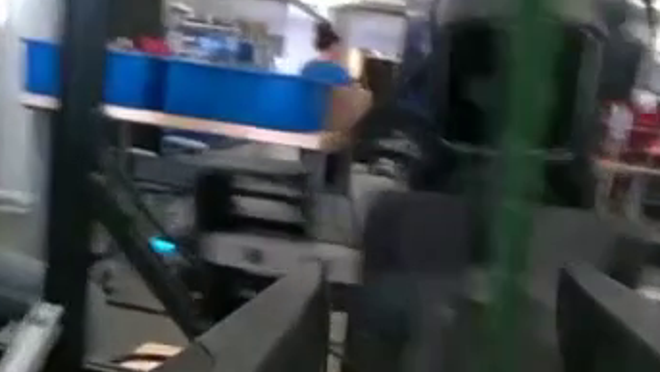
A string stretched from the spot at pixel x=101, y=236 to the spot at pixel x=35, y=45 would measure 191.0 cm.
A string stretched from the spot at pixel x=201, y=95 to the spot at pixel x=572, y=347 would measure 236.4 cm.
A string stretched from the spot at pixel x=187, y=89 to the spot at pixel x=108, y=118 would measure 180.5 cm.
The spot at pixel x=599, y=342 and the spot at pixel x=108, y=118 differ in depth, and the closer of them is the spot at pixel x=599, y=342.
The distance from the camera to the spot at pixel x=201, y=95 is 237.8 cm.
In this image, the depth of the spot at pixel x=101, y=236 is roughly 63.0 cm.
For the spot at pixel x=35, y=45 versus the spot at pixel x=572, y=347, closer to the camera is the spot at pixel x=572, y=347.
